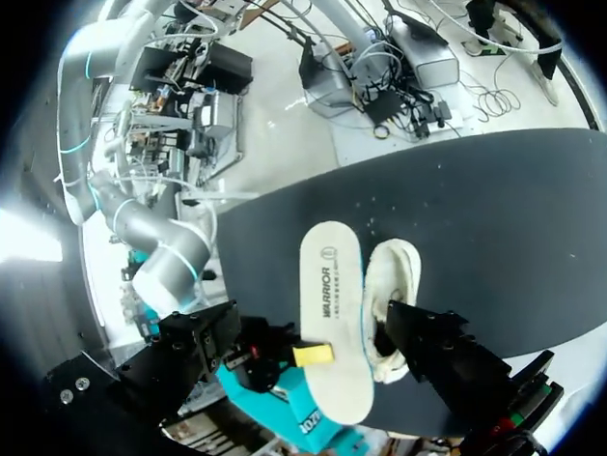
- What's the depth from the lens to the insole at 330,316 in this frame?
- 0.187 metres
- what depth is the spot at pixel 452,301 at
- 0.246 metres
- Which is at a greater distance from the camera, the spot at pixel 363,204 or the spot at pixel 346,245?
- The spot at pixel 363,204
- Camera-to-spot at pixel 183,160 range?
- 2.610 metres
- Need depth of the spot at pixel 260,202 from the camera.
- 0.506 metres
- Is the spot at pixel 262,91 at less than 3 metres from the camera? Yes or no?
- Yes
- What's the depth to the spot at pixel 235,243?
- 0.592 metres
